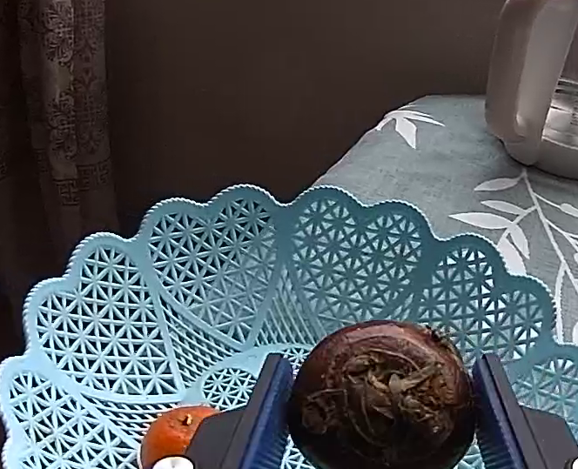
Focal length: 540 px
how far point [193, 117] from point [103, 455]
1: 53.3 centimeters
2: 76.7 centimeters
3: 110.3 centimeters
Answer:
2: 76.7 centimeters
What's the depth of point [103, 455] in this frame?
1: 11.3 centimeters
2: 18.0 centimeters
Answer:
2: 18.0 centimeters
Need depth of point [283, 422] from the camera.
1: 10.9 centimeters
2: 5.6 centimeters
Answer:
1: 10.9 centimeters
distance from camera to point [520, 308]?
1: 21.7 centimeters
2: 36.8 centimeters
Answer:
1: 21.7 centimeters
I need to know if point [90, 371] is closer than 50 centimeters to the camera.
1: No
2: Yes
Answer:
2: Yes
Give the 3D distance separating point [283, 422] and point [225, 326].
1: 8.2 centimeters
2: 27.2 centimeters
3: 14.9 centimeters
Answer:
3: 14.9 centimeters
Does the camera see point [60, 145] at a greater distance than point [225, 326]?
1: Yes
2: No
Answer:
1: Yes
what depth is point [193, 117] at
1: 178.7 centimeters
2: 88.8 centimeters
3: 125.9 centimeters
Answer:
2: 88.8 centimeters
